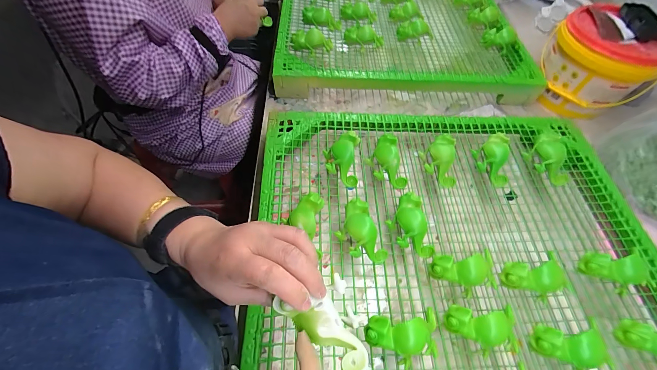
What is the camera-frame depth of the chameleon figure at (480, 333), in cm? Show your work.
Edges: (443, 324), (514, 324)
Real size across the line of sight ~ 9.0 cm
Size in pixels = 514 - 443 = 71 px
Focal length ~ 280 px
Distance = focal length * real size / size in pixels = 280 * 9.0 / 71 = 35.5 cm
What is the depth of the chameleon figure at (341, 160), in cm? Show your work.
Edges: (350, 131), (348, 188)
Real size across the line of sight ~ 9.6 cm
Size in pixels = sqrt((350 - 348)**2 + (188 - 131)**2) = 57 px
Distance = focal length * real size / size in pixels = 280 * 9.6 / 57 = 47.2 cm
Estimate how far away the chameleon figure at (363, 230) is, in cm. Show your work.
Edges: (352, 198), (379, 264)
Real size across the line of sight ~ 10.3 cm
Size in pixels = sqrt((379 - 352)**2 + (264 - 198)**2) = 71 px
Distance = focal length * real size / size in pixels = 280 * 10.3 / 71 = 40.6 cm
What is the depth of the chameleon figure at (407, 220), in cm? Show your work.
Edges: (406, 192), (426, 257)
Real size across the line of sight ~ 10.3 cm
Size in pixels = sqrt((426 - 406)**2 + (257 - 192)**2) = 68 px
Distance = focal length * real size / size in pixels = 280 * 10.3 / 68 = 42.4 cm
